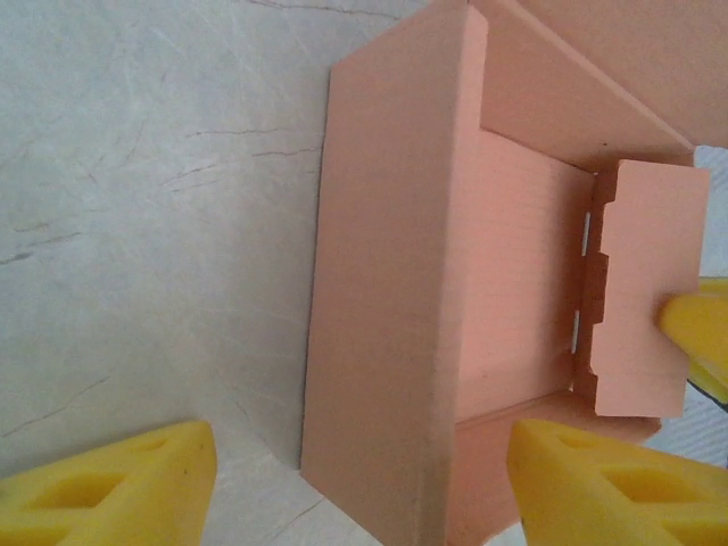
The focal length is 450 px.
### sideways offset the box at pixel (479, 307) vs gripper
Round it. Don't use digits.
Right four centimetres.

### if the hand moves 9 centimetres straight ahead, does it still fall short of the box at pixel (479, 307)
No.

